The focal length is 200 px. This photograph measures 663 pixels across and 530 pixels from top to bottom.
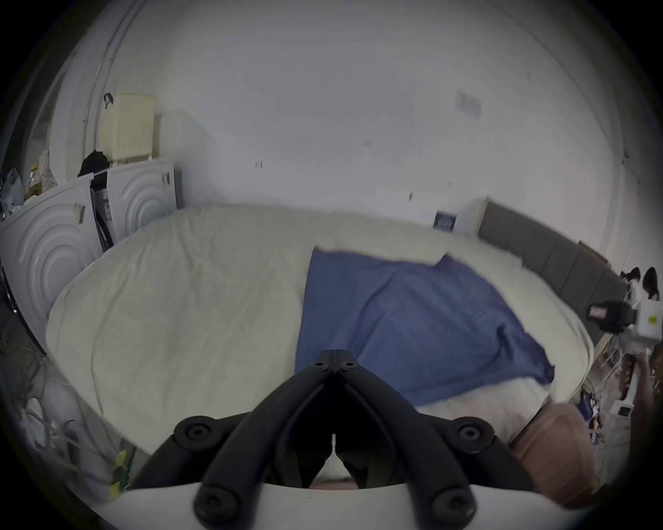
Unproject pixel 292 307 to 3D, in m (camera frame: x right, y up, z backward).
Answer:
(-0.080, -0.086, -0.387)

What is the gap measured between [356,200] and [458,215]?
77.0 centimetres

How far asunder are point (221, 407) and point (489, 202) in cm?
164.7

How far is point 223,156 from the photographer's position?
1.028 metres

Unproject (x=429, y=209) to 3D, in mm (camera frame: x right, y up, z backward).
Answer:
(665, 385, -1205)

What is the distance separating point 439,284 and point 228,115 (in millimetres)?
1446

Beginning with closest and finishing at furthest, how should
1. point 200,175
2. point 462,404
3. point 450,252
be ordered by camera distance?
point 462,404
point 450,252
point 200,175

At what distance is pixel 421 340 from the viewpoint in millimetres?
344

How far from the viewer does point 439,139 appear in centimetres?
97.6

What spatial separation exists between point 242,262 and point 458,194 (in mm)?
1395

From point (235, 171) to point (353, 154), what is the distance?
0.752 metres

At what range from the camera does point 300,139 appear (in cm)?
100.6

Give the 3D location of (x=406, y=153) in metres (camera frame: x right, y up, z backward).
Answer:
(0.460, 0.699, -1.037)

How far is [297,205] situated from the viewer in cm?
120.1

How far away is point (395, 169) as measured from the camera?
1.089 metres

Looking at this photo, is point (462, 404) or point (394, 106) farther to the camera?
point (394, 106)

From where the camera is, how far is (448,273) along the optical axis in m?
0.581

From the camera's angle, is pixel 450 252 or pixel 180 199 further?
pixel 180 199

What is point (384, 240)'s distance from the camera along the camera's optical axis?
81.6cm

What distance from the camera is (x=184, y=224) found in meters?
0.707

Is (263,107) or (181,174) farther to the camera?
(181,174)

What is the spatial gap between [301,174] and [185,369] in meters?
1.140

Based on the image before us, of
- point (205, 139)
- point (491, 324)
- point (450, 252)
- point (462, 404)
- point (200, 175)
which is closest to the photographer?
point (462, 404)
